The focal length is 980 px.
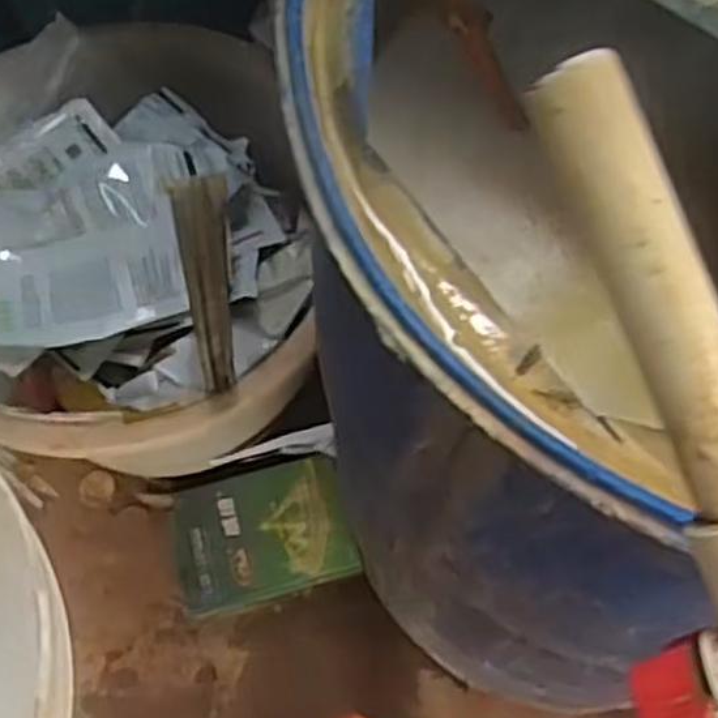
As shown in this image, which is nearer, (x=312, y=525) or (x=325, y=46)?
(x=325, y=46)

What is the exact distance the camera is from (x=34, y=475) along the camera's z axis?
4.251 ft

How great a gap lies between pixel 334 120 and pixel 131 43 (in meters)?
0.70

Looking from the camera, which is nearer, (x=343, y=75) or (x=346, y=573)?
(x=343, y=75)

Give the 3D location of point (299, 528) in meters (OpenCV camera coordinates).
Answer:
(-0.072, 0.206, 1.214)

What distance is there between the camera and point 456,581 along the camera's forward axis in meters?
0.67

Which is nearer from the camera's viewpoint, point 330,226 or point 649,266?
point 649,266

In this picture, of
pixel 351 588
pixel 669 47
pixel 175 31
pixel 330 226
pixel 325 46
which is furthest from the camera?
pixel 351 588

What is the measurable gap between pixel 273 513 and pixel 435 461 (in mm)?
720

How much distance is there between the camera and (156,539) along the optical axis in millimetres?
1324

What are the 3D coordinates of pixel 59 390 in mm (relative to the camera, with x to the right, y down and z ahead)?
(-323, 34, 1085)

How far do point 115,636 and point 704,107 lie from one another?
956mm

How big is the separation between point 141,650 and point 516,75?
0.86m

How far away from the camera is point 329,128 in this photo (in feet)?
1.57

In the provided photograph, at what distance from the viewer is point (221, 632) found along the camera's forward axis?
1.25 m

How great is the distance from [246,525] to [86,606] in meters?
0.23

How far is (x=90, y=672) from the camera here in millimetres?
1218

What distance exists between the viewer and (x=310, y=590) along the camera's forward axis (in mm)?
1241

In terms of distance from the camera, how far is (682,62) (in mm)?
649

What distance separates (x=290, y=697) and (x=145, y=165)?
0.66 meters

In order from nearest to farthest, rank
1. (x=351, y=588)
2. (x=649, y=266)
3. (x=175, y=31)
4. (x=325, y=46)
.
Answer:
(x=649, y=266)
(x=325, y=46)
(x=175, y=31)
(x=351, y=588)

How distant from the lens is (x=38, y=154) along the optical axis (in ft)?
3.38

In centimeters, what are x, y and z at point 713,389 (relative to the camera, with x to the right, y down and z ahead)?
(8.8, 0.8, 24.0)
